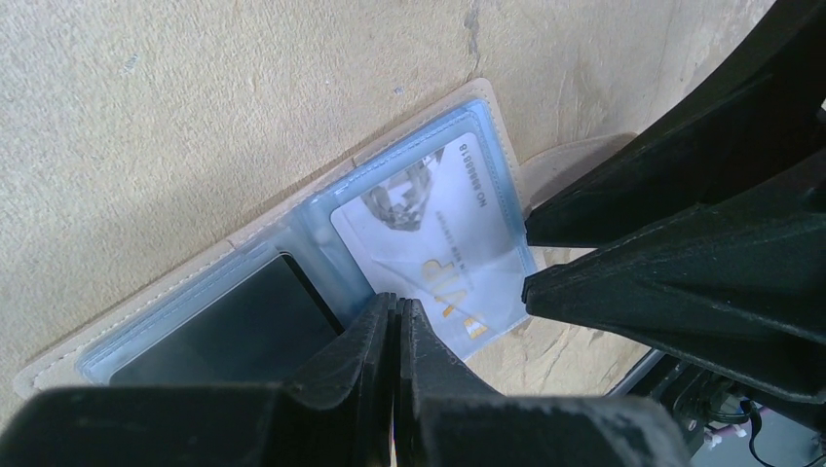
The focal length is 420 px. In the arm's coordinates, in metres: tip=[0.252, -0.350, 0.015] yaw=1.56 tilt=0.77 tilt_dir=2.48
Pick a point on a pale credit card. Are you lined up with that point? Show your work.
Pale credit card: pixel (423, 229)
Spot straight below the gripper: (389, 299)
Gap right in the image ~ 0.013 m
Gap up in the image ~ 0.026 m
Image right, in the arm's axes = (cos(yaw), sin(yaw)) = (cos(1.56), sin(1.56)) = (0.011, 1.000)
Image up, in the arm's axes = (-sin(yaw), cos(yaw)) = (-1.000, 0.011)
Move = gap right * image right + gap up * image up = 0.013 * (0.011, 1.000) + 0.026 * (-1.000, 0.011) = (-0.026, 0.013) m
Goal = tip + move = (0.252, -0.350) + (-0.026, 0.013) = (0.226, -0.337) m
Length of the move = sqrt((-0.026)**2 + 0.013**2) = 0.029 m
Lined up (within 0.02 m)? 0.029 >= 0.02, so no
